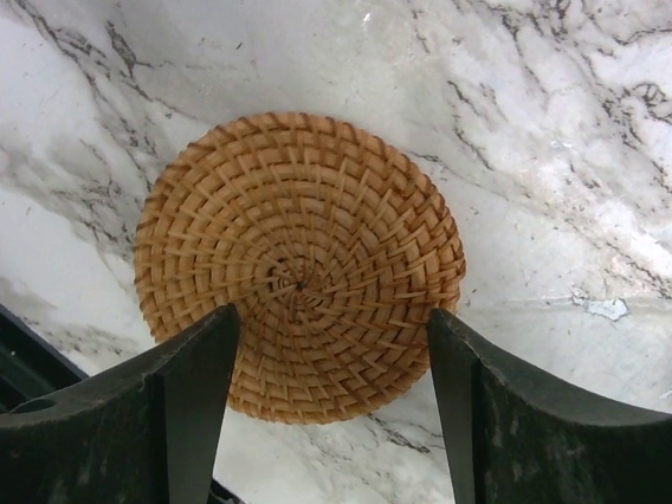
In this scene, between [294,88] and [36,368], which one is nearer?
[294,88]

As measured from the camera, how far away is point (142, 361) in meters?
0.101

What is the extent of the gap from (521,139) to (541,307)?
56mm

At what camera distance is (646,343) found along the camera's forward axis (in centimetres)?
15.2

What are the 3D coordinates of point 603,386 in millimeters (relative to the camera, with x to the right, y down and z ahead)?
(94, 47, 158)

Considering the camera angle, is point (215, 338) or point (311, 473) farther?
point (311, 473)

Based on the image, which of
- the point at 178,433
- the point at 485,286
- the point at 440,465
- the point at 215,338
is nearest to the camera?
the point at 178,433

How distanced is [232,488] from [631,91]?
197 millimetres

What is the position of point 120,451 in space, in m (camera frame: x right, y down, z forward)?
(-0.035, 0.032, 0.075)

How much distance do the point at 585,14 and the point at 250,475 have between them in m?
0.194

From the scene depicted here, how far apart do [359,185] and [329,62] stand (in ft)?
0.123

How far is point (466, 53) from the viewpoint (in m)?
0.134

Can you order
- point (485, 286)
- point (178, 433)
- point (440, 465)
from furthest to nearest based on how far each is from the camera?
point (440, 465) → point (485, 286) → point (178, 433)

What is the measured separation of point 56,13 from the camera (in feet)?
0.463

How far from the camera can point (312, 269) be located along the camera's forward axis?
14.7cm

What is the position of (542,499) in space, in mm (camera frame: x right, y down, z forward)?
(29, 35, 63)

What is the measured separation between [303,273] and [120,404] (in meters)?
0.078

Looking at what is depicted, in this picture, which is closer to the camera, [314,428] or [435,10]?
[435,10]

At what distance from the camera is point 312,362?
0.512 ft

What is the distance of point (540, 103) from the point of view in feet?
0.444

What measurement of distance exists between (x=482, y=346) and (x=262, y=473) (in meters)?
0.117

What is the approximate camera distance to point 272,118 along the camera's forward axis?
0.140m

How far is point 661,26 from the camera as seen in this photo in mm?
127
